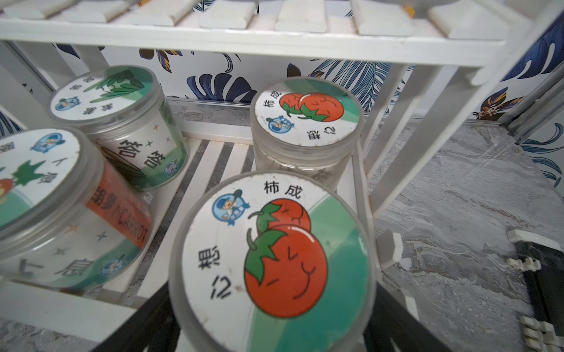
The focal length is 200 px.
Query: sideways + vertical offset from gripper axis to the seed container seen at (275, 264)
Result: I'd say 0 millimeters to the right and 33 millimeters up.
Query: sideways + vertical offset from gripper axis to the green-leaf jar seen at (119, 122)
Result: I'd say 118 millimeters to the left and 52 millimeters up.
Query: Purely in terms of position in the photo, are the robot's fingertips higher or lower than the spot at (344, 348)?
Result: The robot's fingertips are higher in the photo.
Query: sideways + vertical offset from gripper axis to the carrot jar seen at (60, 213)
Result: I'd say 119 millimeters to the left and 19 millimeters up.
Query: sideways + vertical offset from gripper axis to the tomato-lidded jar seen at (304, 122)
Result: I'd say 20 millimeters to the right and 56 millimeters up.
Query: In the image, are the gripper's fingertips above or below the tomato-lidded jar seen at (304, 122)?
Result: In the image, the gripper's fingertips are below the tomato-lidded jar seen at (304, 122).
